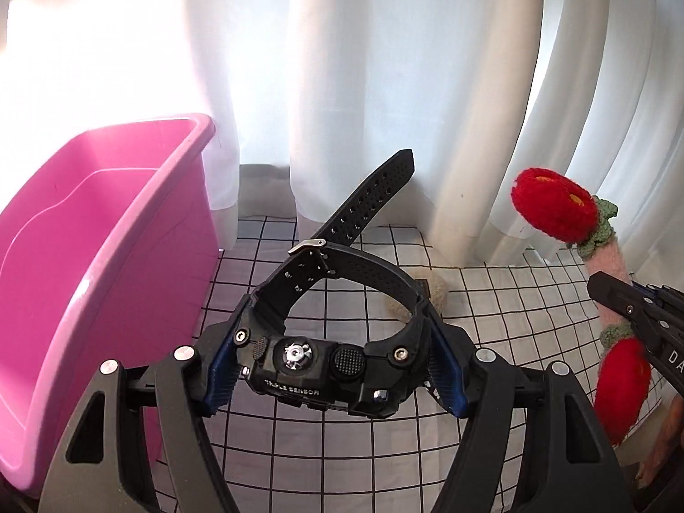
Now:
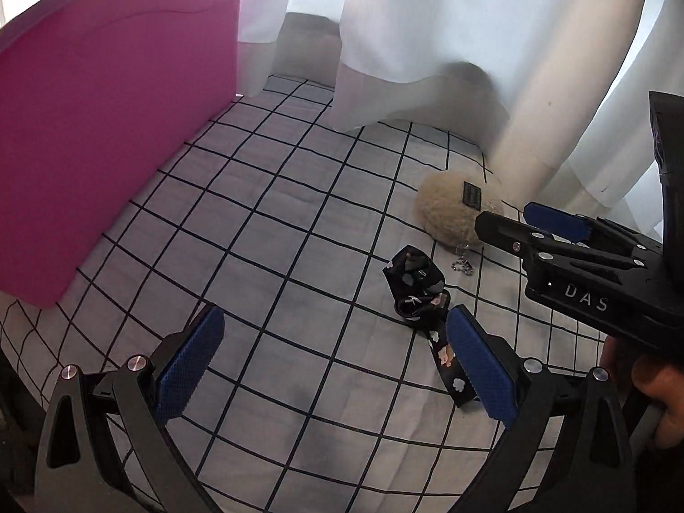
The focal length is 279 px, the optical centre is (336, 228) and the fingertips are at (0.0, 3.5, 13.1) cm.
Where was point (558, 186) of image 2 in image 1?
[484, 241]
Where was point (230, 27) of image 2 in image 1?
[204, 210]
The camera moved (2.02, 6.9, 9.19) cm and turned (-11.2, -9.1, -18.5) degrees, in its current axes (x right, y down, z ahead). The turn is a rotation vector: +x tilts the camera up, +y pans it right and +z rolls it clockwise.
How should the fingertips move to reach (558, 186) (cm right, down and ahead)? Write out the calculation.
In image 1: (484, 241)
Lens distortion: too large to triangulate
Depth ≈ 22.5 cm
Right of the camera ≈ 23.6 cm
Down from the camera ≈ -4.5 cm
From the fingertips = (right, down, depth) − fingertips = (23.6, -4.5, 22.5) − (0.0, 3.5, 13.1) = (23.6, -8.0, 9.4) cm
Is that point where the fingertips would close? no
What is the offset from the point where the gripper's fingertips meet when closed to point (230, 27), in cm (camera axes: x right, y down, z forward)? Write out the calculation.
In image 1: (204, 210)
Lens distortion: too large to triangulate
Depth ≈ 18.8 cm
Right of the camera ≈ -9.5 cm
Down from the camera ≈ -18.0 cm
From the fingertips = (right, down, depth) − fingertips = (-9.5, -18.0, 18.8) − (0.0, 3.5, 13.1) = (-9.5, -21.5, 5.7) cm
Is that point where the fingertips would close? no
